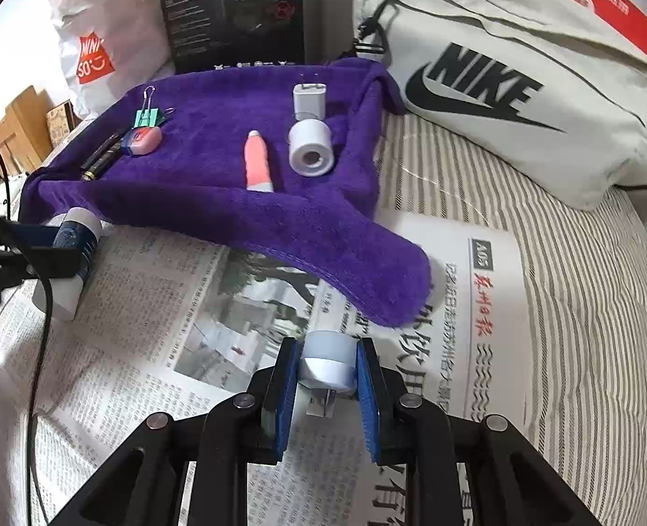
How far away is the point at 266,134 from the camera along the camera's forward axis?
224 mm

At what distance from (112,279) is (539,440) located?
26.8 cm

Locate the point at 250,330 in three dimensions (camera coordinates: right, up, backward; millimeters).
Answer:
(-36, -33, -134)

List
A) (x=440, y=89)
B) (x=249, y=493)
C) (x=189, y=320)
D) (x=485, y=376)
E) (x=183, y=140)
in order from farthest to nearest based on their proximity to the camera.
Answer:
1. (x=183, y=140)
2. (x=440, y=89)
3. (x=189, y=320)
4. (x=485, y=376)
5. (x=249, y=493)

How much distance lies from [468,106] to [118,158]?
33.6 cm

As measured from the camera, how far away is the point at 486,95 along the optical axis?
17.3cm

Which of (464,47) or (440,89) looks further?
(440,89)

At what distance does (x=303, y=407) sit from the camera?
0.11 m

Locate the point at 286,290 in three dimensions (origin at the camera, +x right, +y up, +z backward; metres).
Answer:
(-0.019, -0.014, -0.145)

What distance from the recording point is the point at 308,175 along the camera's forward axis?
18.6 cm

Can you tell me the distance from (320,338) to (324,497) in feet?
0.23

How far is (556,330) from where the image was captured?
12.5cm

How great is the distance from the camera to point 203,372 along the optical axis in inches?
4.79

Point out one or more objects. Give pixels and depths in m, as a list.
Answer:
- small white plug (327, 362): 0.103 m

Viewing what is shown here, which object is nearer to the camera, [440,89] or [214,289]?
[214,289]

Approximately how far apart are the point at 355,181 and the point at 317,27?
34.3 centimetres

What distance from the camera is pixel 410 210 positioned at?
176 millimetres

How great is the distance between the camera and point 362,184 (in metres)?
0.14
